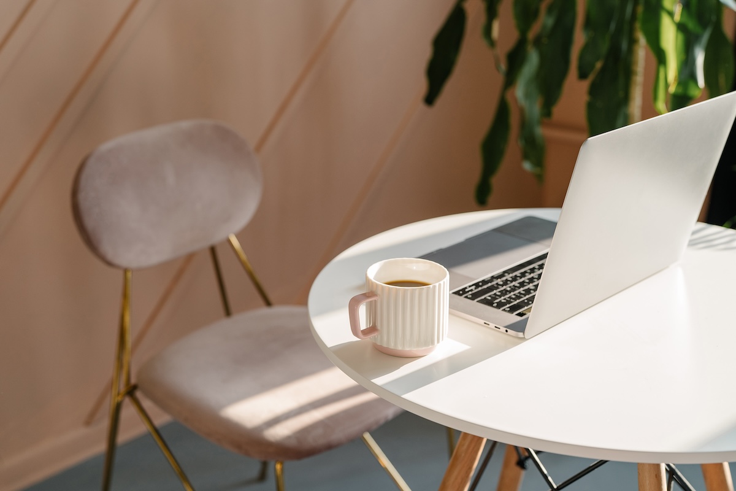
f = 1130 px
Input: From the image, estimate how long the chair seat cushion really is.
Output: About 0.39m, I think.
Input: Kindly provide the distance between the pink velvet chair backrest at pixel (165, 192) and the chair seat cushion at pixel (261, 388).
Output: The distance is about 0.40m.
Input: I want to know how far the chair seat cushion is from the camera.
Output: It's roughly 1.75m from the lens.
